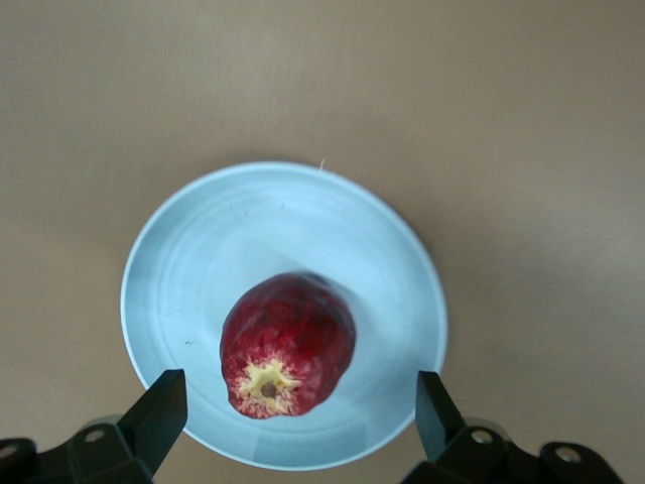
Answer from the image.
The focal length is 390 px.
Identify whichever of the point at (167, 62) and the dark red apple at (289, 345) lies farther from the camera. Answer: the point at (167, 62)
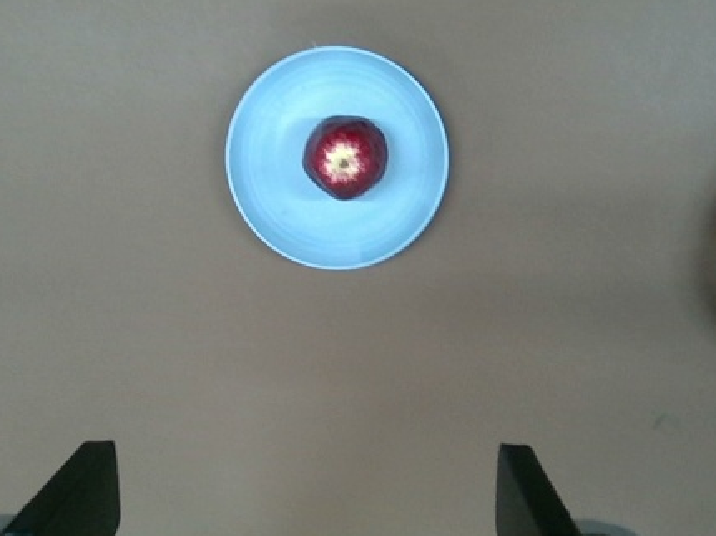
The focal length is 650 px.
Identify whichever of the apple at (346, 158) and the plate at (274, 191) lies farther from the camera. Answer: the plate
